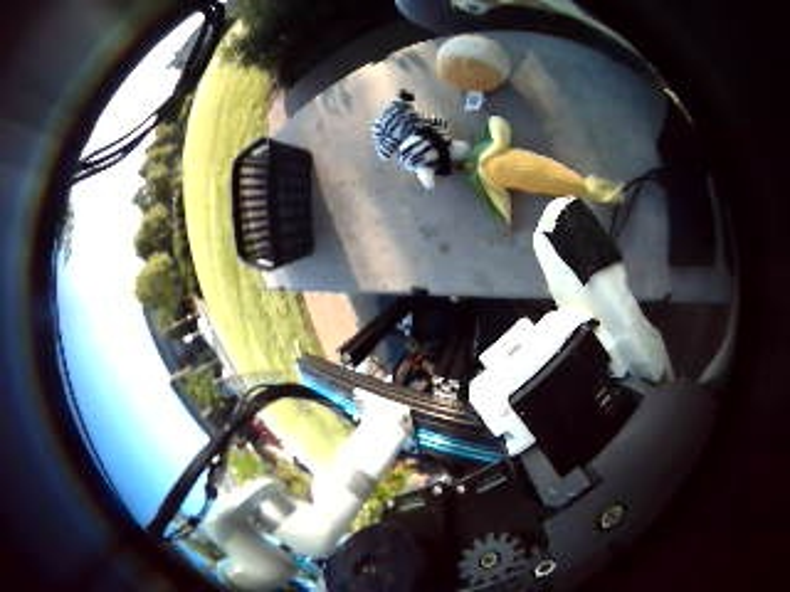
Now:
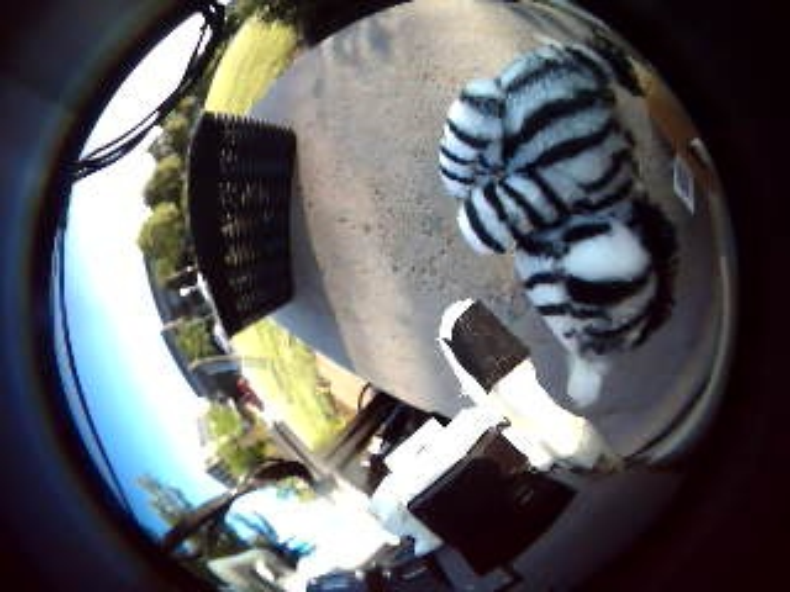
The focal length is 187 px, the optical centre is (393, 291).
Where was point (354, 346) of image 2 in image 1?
[356, 260]
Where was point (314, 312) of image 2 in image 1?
[328, 251]
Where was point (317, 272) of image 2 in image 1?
[330, 220]
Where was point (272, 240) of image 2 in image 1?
[302, 207]
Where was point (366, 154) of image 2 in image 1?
[350, 153]
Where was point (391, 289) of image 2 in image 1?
[369, 207]
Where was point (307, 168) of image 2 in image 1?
[320, 167]
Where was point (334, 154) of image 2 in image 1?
[335, 156]
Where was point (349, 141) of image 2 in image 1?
[341, 150]
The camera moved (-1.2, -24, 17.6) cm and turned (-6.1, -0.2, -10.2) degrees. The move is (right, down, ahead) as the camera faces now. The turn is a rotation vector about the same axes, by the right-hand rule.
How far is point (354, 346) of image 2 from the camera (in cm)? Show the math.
Match in image 1: (356, 260)
Lens distortion: small
Corrected for the turn = (356, 260) rotated by (6.1, 0.2, 10.2) degrees = (364, 233)
Parallax in y = 233 − 346 = -113 px
Pixels from centre = 233 − 291 = -58 px
Depth = (focal length × move down − pixels from centre × move ahead) / parallax = (187 × (-24) − (-58) × 17.6) / (-113) = (-4488 − (-1020.8)) / (-113) = -3467.2 / (-113) = 30.7 cm
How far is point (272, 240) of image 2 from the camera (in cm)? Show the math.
Match in image 1: (302, 207)
Lens distortion: too large to triangulate
Depth by eye ≈ 25.6 cm
